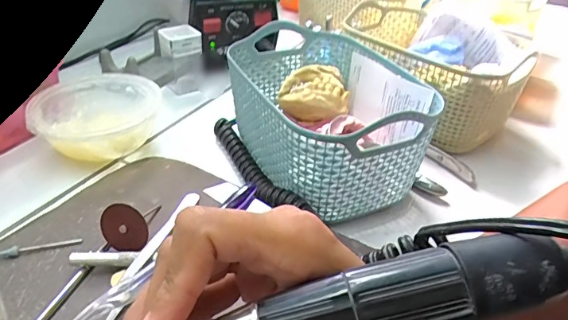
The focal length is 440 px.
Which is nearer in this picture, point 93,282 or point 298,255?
point 298,255

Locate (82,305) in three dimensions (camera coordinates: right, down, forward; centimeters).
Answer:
(-11.5, 8.3, 25.3)

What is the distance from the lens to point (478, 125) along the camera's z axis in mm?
377

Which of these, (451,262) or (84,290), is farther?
(84,290)

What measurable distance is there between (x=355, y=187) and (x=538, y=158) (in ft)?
0.683

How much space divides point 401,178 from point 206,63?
0.283 metres

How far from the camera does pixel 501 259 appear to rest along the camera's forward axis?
0.148 metres

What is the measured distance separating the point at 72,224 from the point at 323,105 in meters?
0.208

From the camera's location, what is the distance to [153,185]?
33.8cm

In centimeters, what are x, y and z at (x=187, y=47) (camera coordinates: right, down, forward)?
(-9.5, -11.1, 43.7)

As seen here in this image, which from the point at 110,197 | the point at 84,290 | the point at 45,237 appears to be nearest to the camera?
the point at 84,290

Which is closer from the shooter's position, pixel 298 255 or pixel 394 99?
pixel 298 255

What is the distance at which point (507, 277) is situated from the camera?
0.145 meters

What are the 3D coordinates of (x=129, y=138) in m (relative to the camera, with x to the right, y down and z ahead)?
(-0.129, -0.018, 0.368)

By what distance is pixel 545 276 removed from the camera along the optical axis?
0.145 m

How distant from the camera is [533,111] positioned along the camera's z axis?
1.627 feet

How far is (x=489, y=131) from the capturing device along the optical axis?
0.389 meters

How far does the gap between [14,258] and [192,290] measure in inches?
7.36

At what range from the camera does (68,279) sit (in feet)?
0.864

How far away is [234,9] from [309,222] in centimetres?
36.4

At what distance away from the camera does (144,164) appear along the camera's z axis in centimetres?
36.0

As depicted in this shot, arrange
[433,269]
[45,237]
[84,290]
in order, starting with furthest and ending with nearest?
1. [45,237]
2. [84,290]
3. [433,269]
